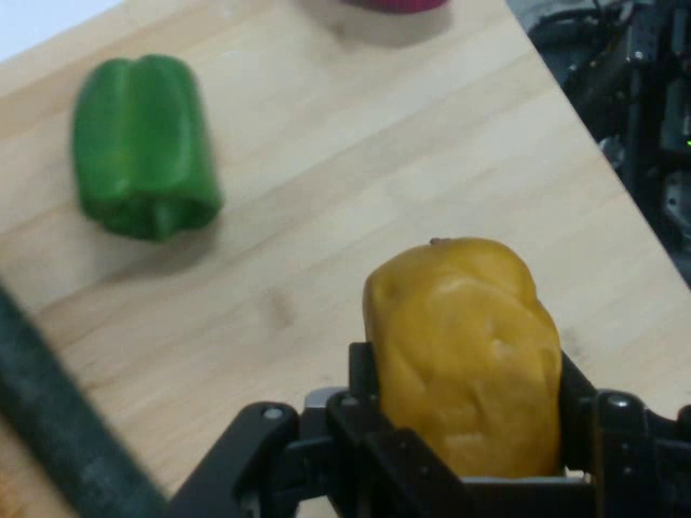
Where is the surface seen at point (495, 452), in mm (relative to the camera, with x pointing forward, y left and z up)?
(142, -32, -42)

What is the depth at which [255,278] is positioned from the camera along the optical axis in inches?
13.80

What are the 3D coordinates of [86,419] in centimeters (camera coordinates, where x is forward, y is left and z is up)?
(31.9, 12.6, -7.8)

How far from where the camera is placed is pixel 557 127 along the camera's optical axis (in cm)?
37.1

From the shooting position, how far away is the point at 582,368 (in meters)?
0.346

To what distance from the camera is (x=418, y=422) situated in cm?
14.5

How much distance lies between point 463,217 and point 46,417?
23.4 centimetres

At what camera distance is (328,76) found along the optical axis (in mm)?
374

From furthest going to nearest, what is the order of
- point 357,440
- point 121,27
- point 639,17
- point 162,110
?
1. point 639,17
2. point 121,27
3. point 162,110
4. point 357,440

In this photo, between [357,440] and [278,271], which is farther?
[278,271]

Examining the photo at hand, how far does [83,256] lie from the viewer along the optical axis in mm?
349

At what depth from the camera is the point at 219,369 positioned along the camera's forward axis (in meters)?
0.340

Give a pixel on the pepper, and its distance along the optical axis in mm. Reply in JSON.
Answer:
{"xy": [144, 147], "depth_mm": 303}

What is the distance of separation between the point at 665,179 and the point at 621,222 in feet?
1.248

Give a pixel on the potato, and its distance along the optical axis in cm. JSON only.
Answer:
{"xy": [465, 357], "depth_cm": 14.7}

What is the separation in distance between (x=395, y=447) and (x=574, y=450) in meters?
0.056

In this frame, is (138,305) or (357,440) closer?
(357,440)

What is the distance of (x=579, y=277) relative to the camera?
1.165ft

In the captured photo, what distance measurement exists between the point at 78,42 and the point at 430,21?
0.201 meters
